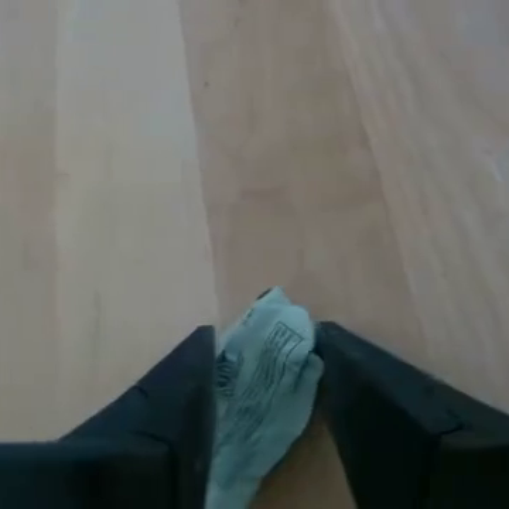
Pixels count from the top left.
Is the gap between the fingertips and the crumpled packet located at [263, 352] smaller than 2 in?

yes

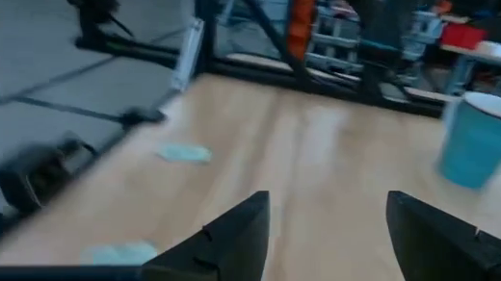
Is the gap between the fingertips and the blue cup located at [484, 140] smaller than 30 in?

yes

